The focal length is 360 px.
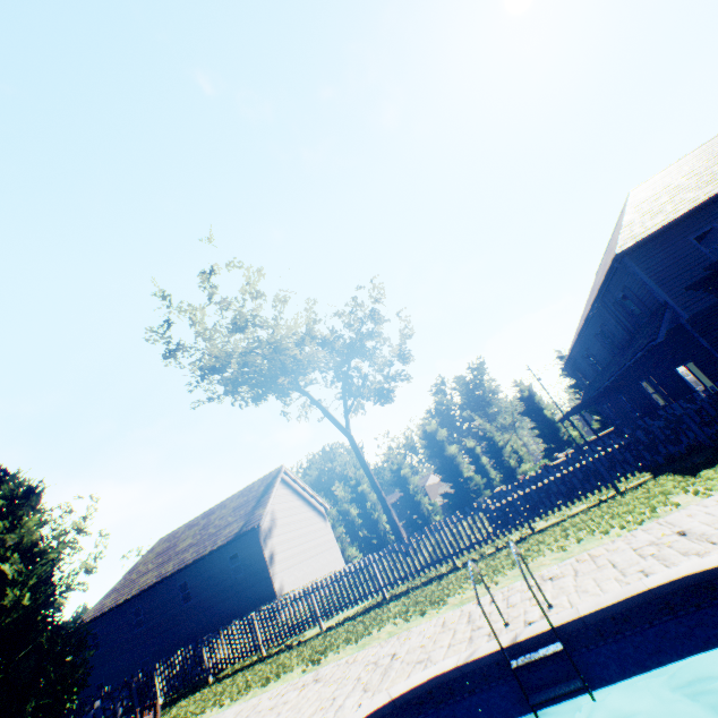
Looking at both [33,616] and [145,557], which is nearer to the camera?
[33,616]

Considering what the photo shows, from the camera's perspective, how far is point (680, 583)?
4.08 metres

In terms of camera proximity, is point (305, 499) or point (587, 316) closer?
point (587, 316)

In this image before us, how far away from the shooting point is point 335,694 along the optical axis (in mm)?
5950

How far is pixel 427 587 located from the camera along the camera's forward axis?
10343 mm

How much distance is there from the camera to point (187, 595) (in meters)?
29.6

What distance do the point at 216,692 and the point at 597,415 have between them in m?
38.1

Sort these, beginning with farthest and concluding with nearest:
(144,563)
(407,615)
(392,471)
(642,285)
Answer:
(392,471) > (144,563) > (642,285) > (407,615)

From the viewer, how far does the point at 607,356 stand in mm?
22155

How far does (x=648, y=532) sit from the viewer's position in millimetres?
5944

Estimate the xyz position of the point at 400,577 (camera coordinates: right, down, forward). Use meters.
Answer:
(1.38, 7.28, 12.10)

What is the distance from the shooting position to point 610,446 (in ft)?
35.3

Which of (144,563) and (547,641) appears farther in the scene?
(144,563)

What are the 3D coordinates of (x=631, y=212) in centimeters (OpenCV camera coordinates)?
(1307, -702, 1733)

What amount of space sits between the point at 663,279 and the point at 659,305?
1.03m

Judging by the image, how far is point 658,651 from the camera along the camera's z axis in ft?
13.3

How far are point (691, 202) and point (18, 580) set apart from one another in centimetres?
3219

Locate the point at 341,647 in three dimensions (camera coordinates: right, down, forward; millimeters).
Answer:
(-429, 7062, 8883)

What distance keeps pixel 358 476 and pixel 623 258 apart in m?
35.9

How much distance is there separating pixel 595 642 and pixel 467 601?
363 centimetres

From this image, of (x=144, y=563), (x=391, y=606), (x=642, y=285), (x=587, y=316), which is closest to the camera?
(x=391, y=606)

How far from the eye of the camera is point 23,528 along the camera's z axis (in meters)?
16.5

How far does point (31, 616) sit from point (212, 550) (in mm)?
12185
